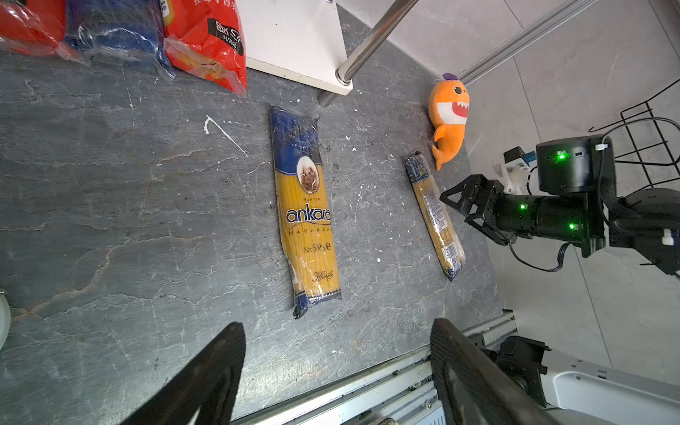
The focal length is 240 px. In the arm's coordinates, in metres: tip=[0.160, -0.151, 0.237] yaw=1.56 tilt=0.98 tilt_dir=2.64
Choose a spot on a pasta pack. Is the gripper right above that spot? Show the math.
Pasta pack: pixel (305, 229)
Where the gripper would land: (219, 313)
Error right in the image ~ 0.088 m
Error up in the image ~ 0.097 m
Image right, in the arm's axes = (cos(yaw), sin(yaw)) = (cos(1.56), sin(1.56)) = (0.011, 1.000)
Image up, in the arm's axes = (-sin(yaw), cos(yaw)) = (-1.000, 0.011)
Move = error right * image right + error up * image up = 0.088 * (0.011, 1.000) + 0.097 * (-1.000, 0.011) = (-0.096, 0.089) m
Target = tip + move = (0.160, -0.151) + (-0.096, 0.089) = (0.064, -0.062) m
Distance to move = sqrt((-0.096)**2 + 0.089**2) = 0.131 m
Lined up (within 0.02 m)? 0.131 >= 0.02, so no
